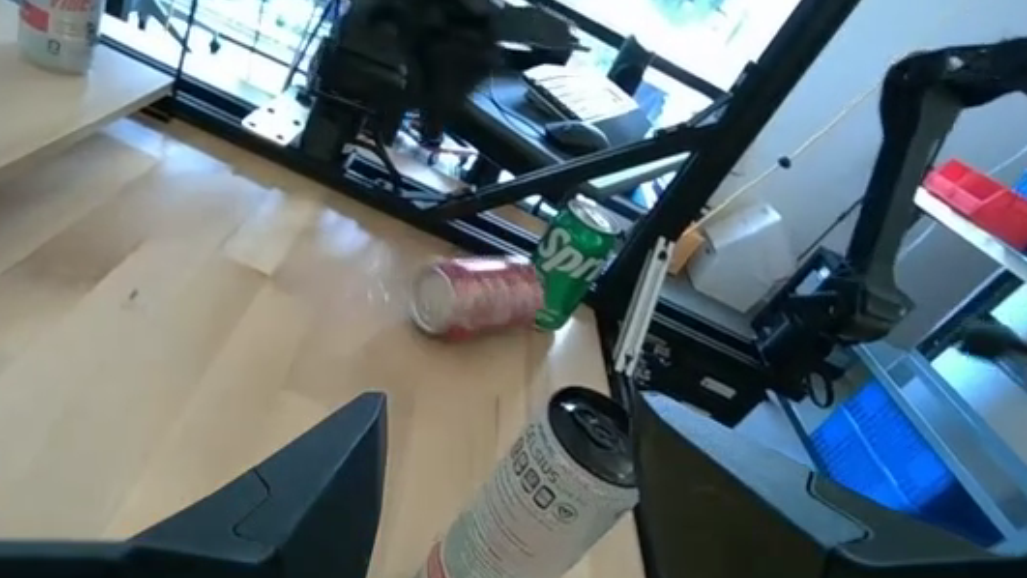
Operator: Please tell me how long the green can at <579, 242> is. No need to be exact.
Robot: At its longest, the green can at <579, 242> measures roughly 102 mm.
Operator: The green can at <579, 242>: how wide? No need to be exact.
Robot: The green can at <579, 242> is approximately 60 mm in width.
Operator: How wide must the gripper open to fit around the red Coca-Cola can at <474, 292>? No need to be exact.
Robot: The span of the red Coca-Cola can at <474, 292> from edge to edge is 65 mm.
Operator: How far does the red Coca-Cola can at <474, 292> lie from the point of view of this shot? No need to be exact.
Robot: From where the picture was taken, the red Coca-Cola can at <474, 292> is about 525 mm away.
